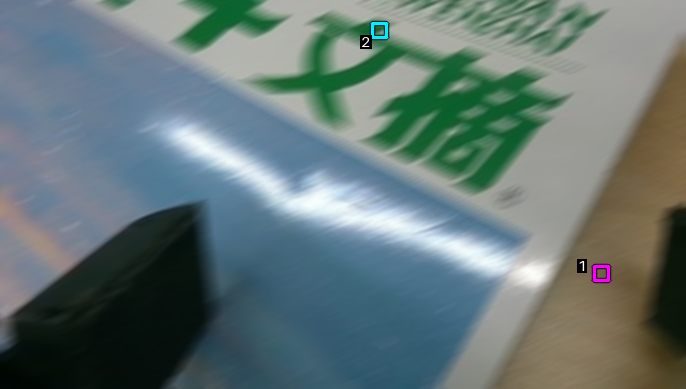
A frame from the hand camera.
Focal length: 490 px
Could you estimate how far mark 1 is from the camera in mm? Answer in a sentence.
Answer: The camera is 103mm from mark 1.
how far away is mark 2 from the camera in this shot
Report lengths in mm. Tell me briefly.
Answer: 122mm, roughly.
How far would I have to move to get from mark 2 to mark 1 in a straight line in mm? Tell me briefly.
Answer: Approximately 78mm.
